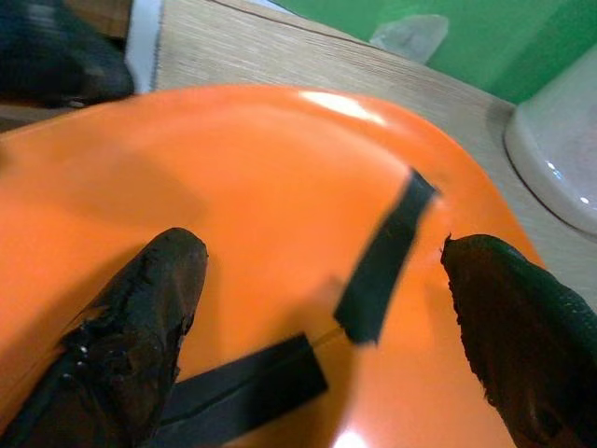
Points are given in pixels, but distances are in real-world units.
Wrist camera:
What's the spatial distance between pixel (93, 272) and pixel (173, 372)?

3.8cm.

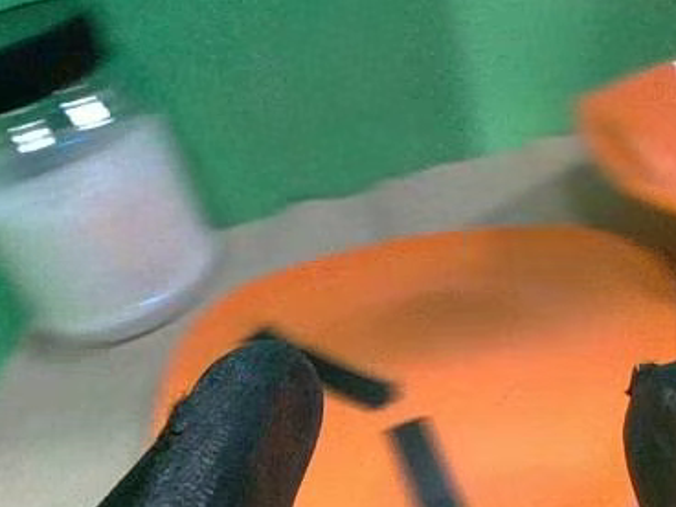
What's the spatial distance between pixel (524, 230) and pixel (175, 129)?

22.3cm.

